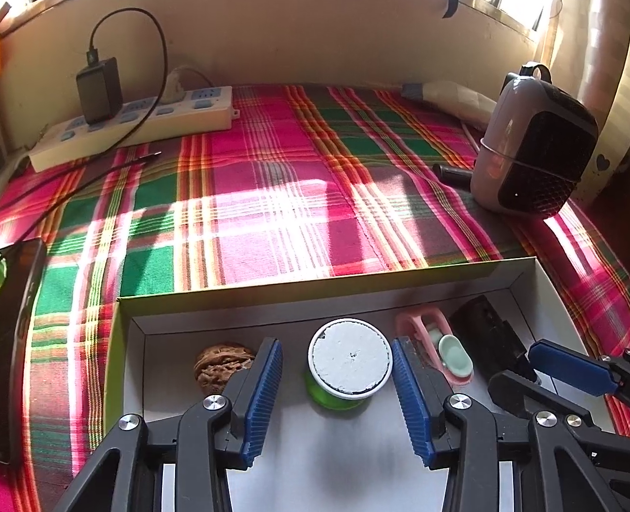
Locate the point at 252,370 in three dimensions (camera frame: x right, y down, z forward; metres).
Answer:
(-0.022, 0.038, 0.094)

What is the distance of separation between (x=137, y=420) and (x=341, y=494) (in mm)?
91

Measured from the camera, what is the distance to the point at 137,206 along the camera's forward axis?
0.197 metres

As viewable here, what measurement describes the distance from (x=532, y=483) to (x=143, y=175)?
29.8cm

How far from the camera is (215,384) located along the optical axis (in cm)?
10.9

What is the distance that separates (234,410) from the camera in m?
0.074

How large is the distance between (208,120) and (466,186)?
0.261 metres

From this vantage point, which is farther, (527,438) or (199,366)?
(199,366)

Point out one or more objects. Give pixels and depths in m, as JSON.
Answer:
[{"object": "green-based tub", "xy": [350, 365], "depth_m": 0.109}]

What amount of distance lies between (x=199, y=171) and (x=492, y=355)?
245mm

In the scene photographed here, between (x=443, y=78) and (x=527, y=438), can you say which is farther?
(x=443, y=78)

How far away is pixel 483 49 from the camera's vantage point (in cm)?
37.5

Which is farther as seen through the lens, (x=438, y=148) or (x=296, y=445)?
(x=438, y=148)

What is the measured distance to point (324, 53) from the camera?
35.9cm

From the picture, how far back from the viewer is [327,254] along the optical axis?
0.186 meters

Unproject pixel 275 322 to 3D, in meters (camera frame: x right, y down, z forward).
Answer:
(-0.020, 0.034, 0.151)

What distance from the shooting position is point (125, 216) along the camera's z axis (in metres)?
0.190

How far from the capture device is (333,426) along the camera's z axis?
0.120 meters
